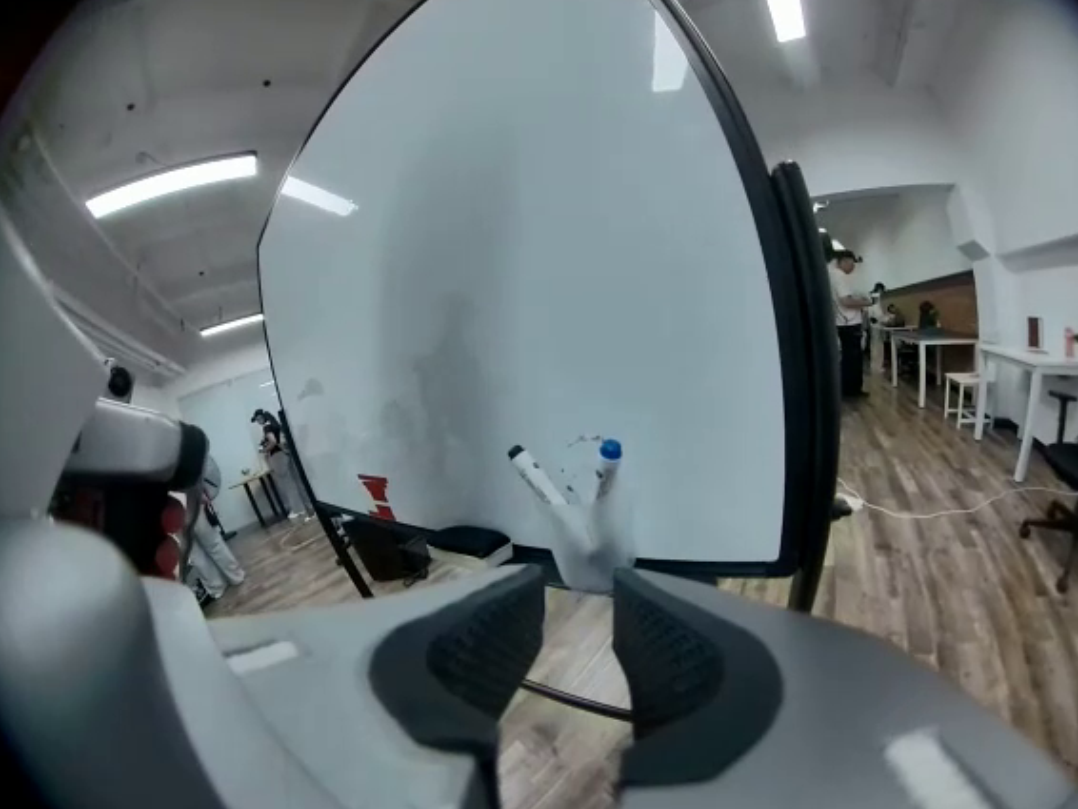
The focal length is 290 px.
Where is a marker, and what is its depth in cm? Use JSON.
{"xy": [530, 471], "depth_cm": 24.0}
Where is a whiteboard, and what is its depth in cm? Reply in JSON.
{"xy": [509, 246], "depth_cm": 24.8}
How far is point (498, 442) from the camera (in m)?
0.324
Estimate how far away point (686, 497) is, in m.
0.255
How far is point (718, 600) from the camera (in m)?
0.075
